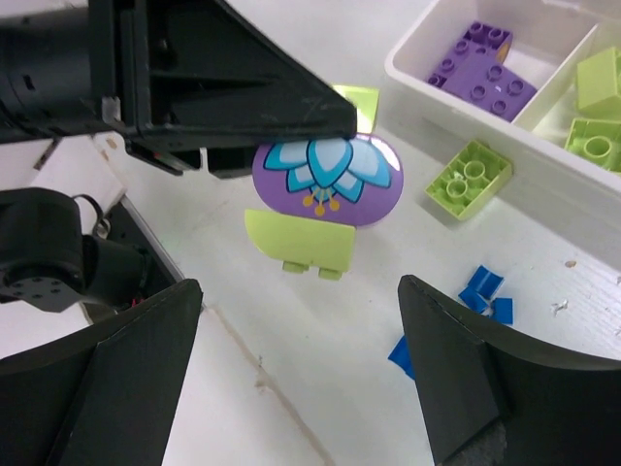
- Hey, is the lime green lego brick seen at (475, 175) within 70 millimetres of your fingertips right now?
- Nope.
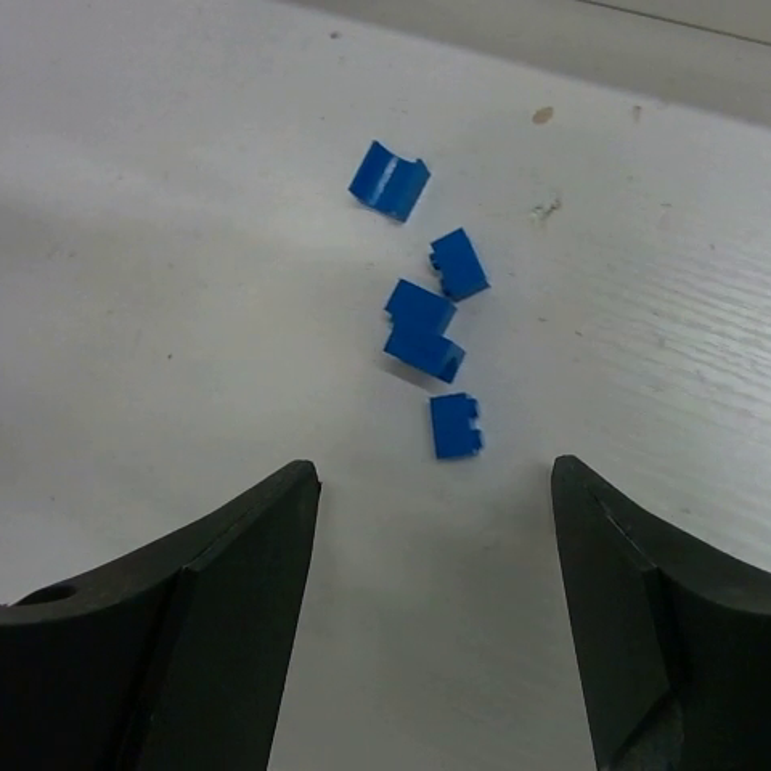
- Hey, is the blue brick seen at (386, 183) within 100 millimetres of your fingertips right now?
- Yep.
